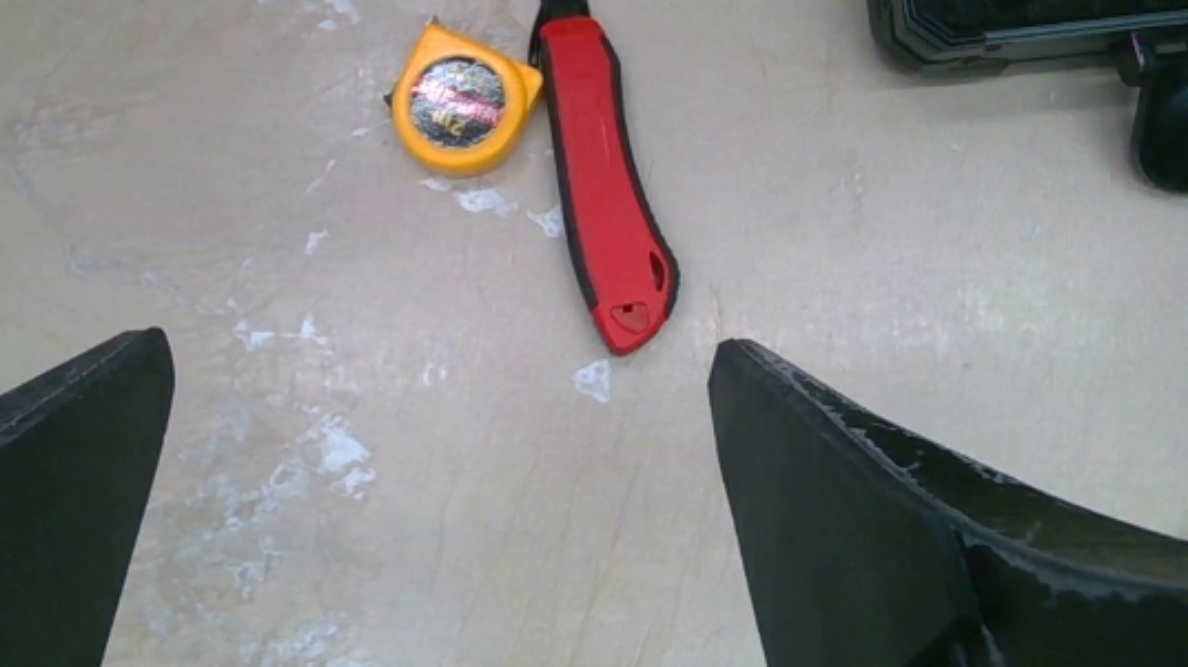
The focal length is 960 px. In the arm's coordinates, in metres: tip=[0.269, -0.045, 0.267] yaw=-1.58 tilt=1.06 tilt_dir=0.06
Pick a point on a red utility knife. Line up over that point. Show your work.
Red utility knife: at (606, 193)
Spot straight below the gripper: (534, 384)
Offset right in the picture ≈ 0.030 m
Offset up in the picture ≈ 0.076 m
Picture right, in the arm's axes = (cos(yaw), sin(yaw)) = (cos(-1.58), sin(-1.58)) = (-0.009, -1.000)
Picture up, in the arm's axes = (-sin(yaw), cos(yaw)) = (1.000, -0.009)
Move = offset right × picture right + offset up × picture up = 0.030 × (-0.009, -1.000) + 0.076 × (1.000, -0.009) = (0.076, -0.031) m
New position = tip + move = (0.269, -0.045) + (0.076, -0.031) = (0.345, -0.076) m
Length of the move = √(0.076² + (-0.031)²) = 0.082 m
Lined up before the move (within 0.02 m)? 0.082 ≥ 0.02, so no
